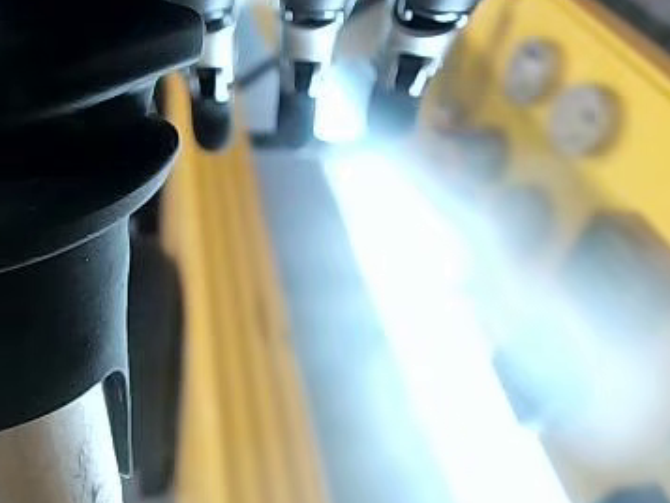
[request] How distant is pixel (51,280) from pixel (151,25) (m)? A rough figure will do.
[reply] 0.03 m.
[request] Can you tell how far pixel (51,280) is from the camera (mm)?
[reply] 63 mm.
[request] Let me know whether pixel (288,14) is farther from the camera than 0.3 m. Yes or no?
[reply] No.
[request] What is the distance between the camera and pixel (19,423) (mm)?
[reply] 71 mm.
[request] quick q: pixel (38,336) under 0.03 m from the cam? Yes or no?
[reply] No.
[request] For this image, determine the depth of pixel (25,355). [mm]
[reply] 66 mm.
